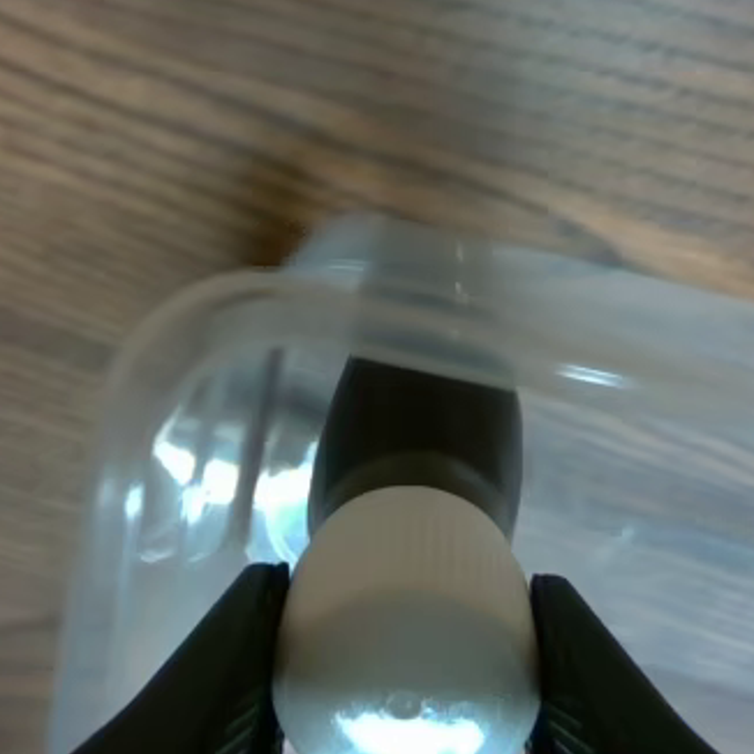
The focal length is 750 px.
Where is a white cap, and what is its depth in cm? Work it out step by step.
Location: (408, 653)
Edges: (283, 621), (530, 621)
Size in pixels = 530 − 283 = 247 px
True size ≈ 2.7 cm
Distance = focal length × true size / size in pixels = 750 × 2.7 / 247 = 8.2 cm
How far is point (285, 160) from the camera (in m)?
0.17
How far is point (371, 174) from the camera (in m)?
0.17
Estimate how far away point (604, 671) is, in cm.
6.8
